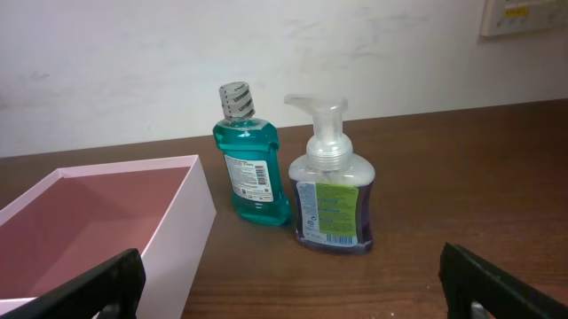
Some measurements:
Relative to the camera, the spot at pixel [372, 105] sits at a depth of 23.7 inches.
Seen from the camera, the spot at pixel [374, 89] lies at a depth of 23.0 inches.
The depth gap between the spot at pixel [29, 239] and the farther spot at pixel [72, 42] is 9.1 inches.
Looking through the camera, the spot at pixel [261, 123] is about 11.9 inches away.
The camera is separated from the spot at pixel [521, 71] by 21.9 inches.
